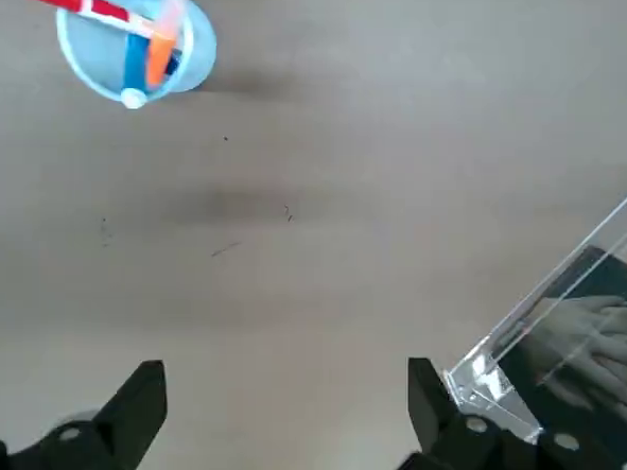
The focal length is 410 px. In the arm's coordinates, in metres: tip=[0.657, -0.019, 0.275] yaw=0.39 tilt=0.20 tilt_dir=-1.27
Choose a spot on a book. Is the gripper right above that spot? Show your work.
Book: at (596, 333)
Spot straight below the gripper: (309, 189)
Offset right in the image ~ 0.266 m
Offset up in the image ~ -0.124 m
Image right, in the arm's axes = (cos(yaw), sin(yaw)) = (cos(0.39), sin(0.39)) = (0.925, 0.380)
Image up, in the arm's axes = (-sin(yaw), cos(yaw)) = (-0.380, 0.925)
Move = offset right * image right + offset up * image up = 0.266 * (0.925, 0.380) + (-0.124) * (-0.380, 0.925) = (0.293, -0.014) m
Target = tip + move = (0.657, -0.019) + (0.293, -0.014) = (0.950, -0.033) m
Distance to move = sqrt(0.293**2 + (-0.014)**2) = 0.293 m
Lined up (within 0.02 m)? 0.293 >= 0.02, so no
